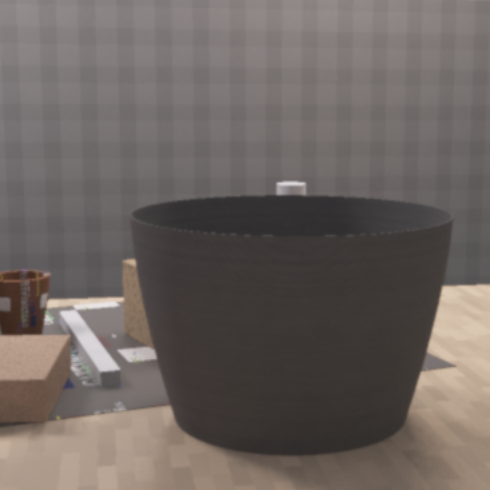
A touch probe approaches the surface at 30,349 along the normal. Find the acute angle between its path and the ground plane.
90 degrees

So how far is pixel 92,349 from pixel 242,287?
0.277 m

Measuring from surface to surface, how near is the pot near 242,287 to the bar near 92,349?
0.057 m

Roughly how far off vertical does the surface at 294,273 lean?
6 degrees

